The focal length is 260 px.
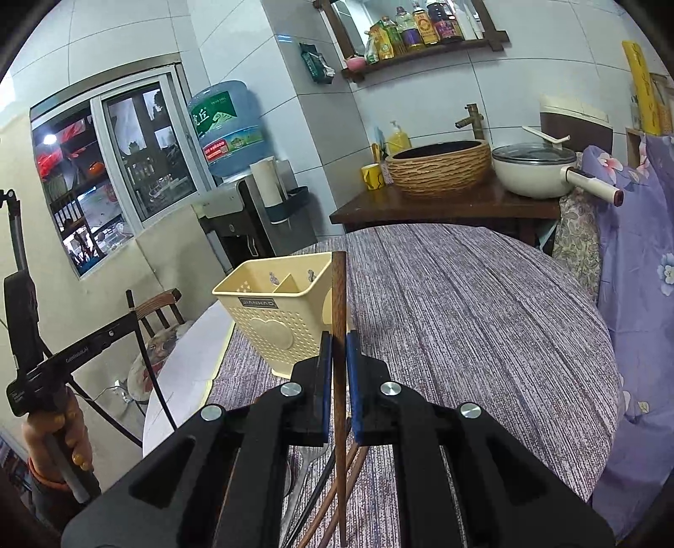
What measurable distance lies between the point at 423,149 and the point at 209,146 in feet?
2.753

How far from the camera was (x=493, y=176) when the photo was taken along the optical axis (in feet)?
2.547

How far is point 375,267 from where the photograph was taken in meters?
0.512

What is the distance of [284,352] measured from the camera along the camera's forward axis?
11.65 inches

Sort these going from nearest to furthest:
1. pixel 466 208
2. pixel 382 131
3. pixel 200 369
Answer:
pixel 200 369 < pixel 466 208 < pixel 382 131

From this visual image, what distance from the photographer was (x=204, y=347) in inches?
17.74

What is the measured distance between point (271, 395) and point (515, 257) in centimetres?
46.7

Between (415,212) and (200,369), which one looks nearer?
(200,369)

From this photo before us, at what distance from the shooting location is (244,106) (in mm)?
800

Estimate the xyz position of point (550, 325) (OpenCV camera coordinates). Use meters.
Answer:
(0.276, 0.069, 0.247)

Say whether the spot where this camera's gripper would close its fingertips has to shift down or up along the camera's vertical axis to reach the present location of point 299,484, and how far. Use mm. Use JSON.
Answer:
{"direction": "down", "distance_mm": 177}

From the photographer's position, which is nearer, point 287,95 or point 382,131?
point 287,95

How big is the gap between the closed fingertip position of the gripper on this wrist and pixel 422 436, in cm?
7.9

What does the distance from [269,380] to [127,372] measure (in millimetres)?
847

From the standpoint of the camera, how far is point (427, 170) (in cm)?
68.6

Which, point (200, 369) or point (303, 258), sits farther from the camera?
point (200, 369)

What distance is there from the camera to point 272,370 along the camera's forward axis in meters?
0.349

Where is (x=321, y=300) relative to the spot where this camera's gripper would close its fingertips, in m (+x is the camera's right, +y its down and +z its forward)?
(-0.016, -0.011, 0.104)

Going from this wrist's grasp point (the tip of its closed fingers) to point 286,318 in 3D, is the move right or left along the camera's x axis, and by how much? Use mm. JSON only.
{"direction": "left", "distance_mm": 50}

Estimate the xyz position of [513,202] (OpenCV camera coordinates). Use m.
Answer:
(0.480, -0.192, 0.572)

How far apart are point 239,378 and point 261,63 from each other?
1.073 m

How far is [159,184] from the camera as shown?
913mm

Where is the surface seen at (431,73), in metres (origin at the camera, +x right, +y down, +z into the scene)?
(0.392, -0.831, 0.792)

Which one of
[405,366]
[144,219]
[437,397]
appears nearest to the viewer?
[437,397]

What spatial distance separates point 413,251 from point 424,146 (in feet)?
2.136

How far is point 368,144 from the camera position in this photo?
1.148m

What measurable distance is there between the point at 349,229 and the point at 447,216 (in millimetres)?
413
